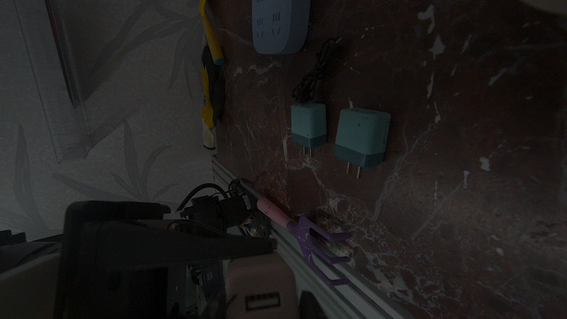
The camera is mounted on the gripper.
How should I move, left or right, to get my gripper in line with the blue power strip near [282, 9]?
right
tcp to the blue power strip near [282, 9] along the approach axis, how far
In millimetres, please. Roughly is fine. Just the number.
249
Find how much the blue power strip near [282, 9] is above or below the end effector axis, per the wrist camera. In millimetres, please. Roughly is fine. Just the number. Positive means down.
-125
